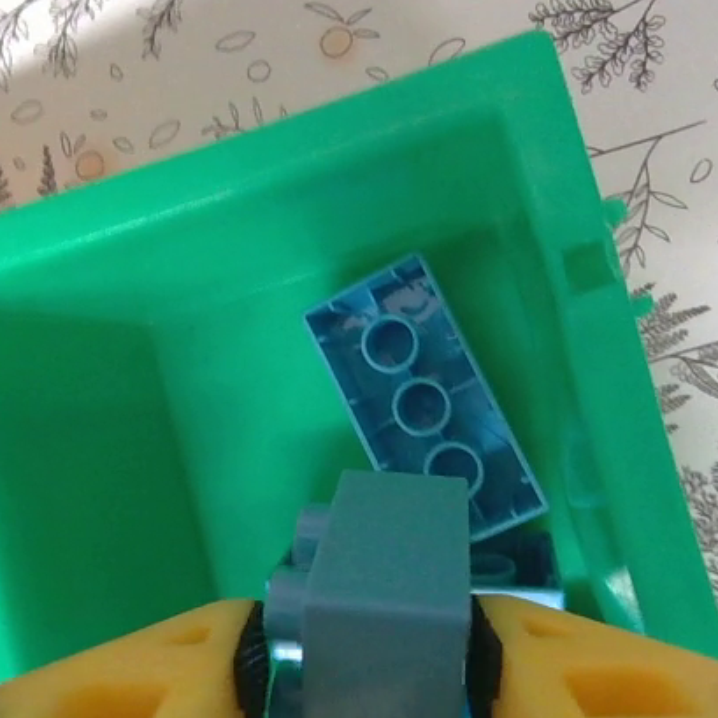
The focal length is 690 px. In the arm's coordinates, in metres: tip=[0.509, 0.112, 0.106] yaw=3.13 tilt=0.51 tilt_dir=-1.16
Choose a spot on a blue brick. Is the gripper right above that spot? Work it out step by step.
Blue brick: pixel (381, 576)
Going straight down, the gripper lands at: (366, 629)
Error right in the image ~ 0.005 m
Error up in the image ~ 0.011 m
Image right, in the arm's axes = (cos(yaw), sin(yaw)) = (cos(3.13), sin(3.13)) = (-1.000, 0.012)
Image up, in the arm's axes = (-sin(yaw), cos(yaw)) = (-0.012, -1.000)
Move = error right * image right + error up * image up = 0.005 * (-1.000, 0.012) + 0.011 * (-0.012, -1.000) = (-0.005, -0.011) m
New position = tip + move = (0.509, 0.112) + (-0.005, -0.011) = (0.504, 0.101) m
Length of the move = sqrt((-0.005)**2 + (-0.011)**2) = 0.012 m
Lined up (within 0.02 m)? 0.012 < 0.02, so yes
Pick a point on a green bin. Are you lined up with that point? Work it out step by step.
Green bin: pixel (55, 351)
Going straight down, the gripper lands at: (366, 629)
Error right in the image ~ -0.073 m
Error up in the image ~ 0.041 m
Image right, in the arm's axes = (cos(yaw), sin(yaw)) = (cos(3.13), sin(3.13)) = (-1.000, 0.012)
Image up, in the arm's axes = (-sin(yaw), cos(yaw)) = (-0.012, -1.000)
Move = error right * image right + error up * image up = -0.073 * (-1.000, 0.012) + 0.041 * (-0.012, -1.000) = (0.073, -0.042) m
New position = tip + move = (0.509, 0.112) + (0.073, -0.042) = (0.582, 0.070) m
Length of the move = sqrt(0.073**2 + (-0.042)**2) = 0.084 m
Lined up (within 0.02 m)? 0.084 >= 0.02, so no
